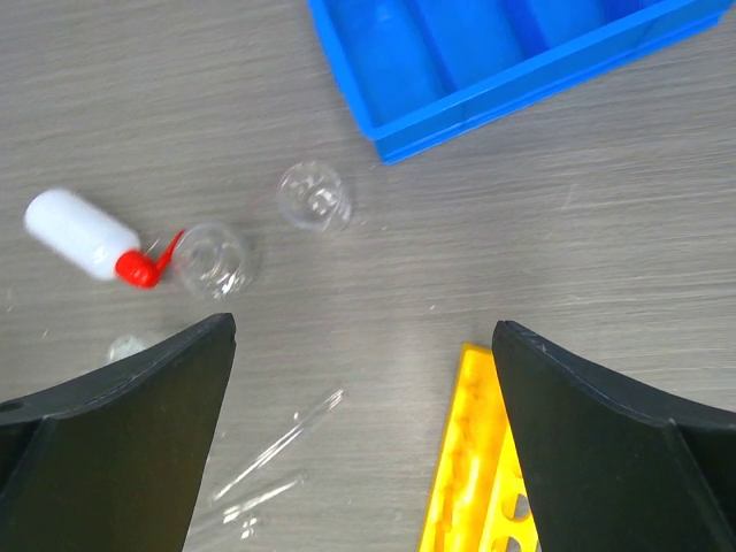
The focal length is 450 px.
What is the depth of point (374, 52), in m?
0.47
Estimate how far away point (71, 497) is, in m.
0.07
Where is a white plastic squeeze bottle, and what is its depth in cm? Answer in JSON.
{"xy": [60, 219], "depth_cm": 44.6}
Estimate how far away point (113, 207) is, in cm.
50.0
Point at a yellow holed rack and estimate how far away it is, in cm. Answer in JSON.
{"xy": [478, 482], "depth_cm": 39.9}
